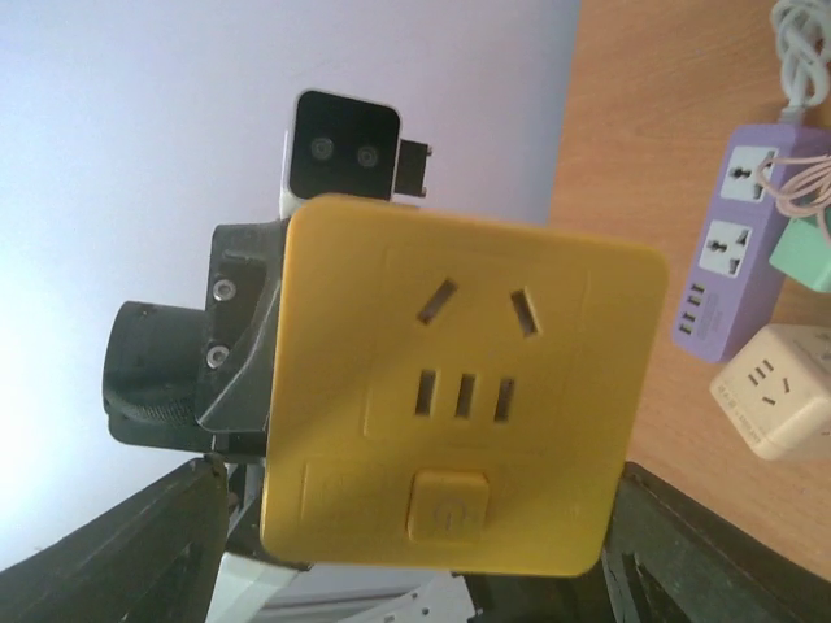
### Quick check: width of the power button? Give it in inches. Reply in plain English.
It's about 0.5 in across.

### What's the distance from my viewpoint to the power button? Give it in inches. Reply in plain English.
Depth: 3.2 in.

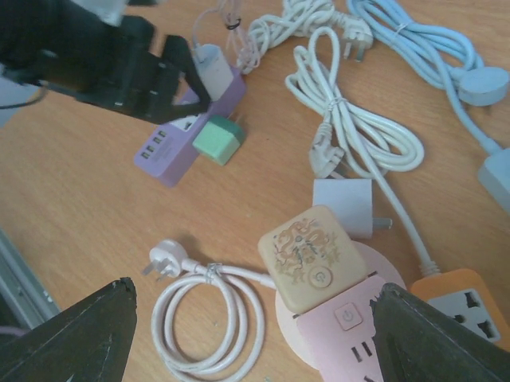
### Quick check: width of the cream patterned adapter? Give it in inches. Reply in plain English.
It's about 2.2 in across.

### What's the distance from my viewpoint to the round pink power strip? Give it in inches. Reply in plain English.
Depth: 6.9 in.

